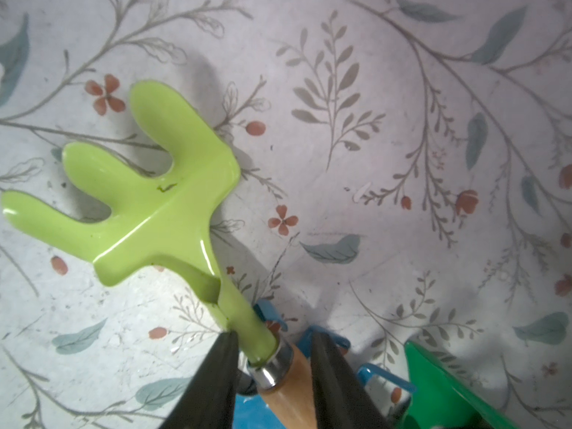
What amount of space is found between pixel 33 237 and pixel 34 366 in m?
0.059

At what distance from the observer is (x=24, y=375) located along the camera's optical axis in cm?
10.9

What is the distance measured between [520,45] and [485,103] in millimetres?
27

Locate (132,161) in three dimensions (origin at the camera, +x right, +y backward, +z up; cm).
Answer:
(-6.3, -9.8, 2.0)

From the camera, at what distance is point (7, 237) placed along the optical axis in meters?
0.096

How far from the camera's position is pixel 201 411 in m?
0.063

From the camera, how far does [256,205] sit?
4.28 inches

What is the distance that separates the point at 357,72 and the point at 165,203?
0.302ft

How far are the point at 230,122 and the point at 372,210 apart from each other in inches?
2.90

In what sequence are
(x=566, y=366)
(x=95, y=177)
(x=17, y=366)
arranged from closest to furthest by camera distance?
(x=95, y=177), (x=17, y=366), (x=566, y=366)

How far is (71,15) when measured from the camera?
0.084 meters

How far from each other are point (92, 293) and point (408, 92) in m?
0.161

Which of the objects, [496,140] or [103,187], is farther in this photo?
[496,140]

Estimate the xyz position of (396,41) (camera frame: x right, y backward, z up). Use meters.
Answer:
(0.046, -0.104, 0.068)

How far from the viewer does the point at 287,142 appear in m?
0.106

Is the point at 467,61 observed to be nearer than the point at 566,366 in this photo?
Yes

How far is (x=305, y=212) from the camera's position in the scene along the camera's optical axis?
4.44 inches

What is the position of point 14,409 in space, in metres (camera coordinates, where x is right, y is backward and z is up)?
(-0.127, -0.111, -0.085)

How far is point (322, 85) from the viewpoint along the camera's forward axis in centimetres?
10.3

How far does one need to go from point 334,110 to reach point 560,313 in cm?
16.7

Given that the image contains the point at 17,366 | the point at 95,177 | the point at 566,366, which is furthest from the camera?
the point at 566,366

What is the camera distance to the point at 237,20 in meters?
0.093
